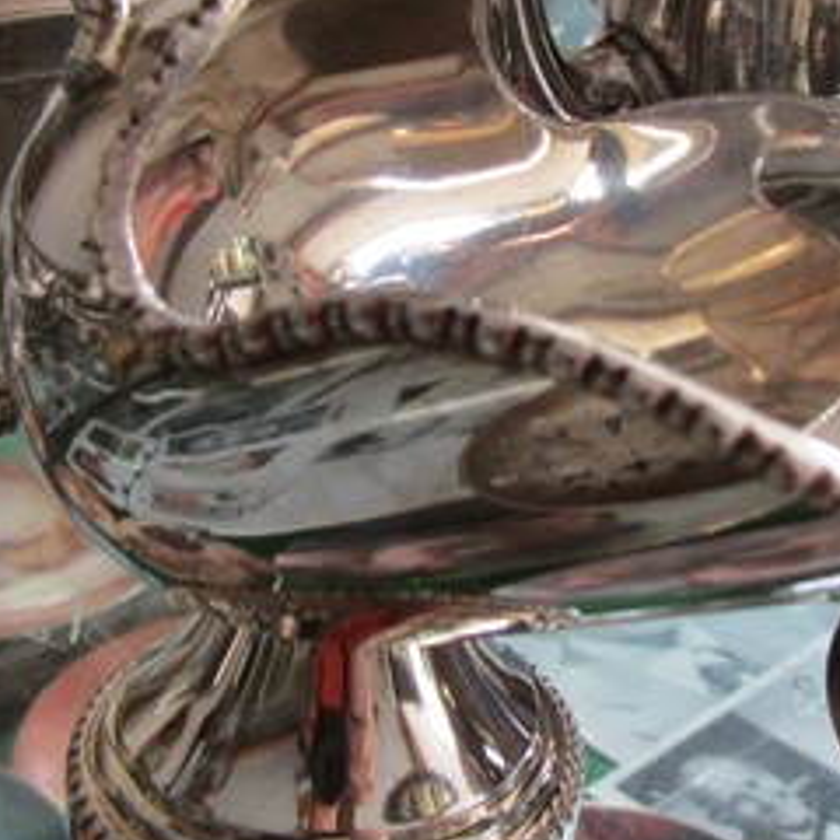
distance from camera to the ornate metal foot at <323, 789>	12.3 inches
